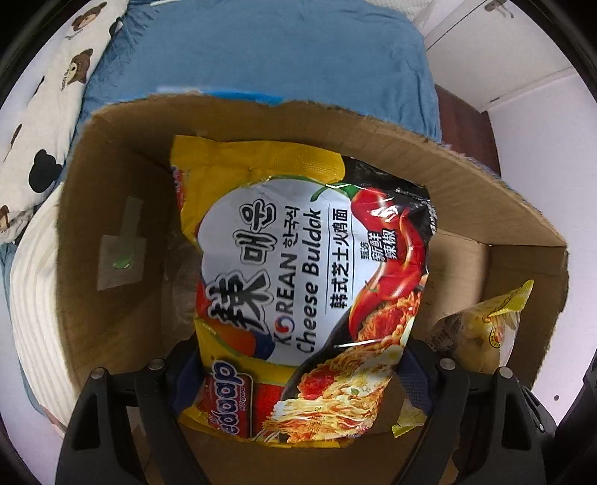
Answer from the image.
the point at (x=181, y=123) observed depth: 83 mm
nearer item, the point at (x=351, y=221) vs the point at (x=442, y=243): The point at (x=351, y=221)
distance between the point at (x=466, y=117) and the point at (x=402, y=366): 2055 mm
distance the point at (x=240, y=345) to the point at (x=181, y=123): 98 mm
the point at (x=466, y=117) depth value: 1218 mm
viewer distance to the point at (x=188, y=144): 81 mm
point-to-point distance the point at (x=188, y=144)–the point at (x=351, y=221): 74 mm
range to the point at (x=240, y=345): 71 mm
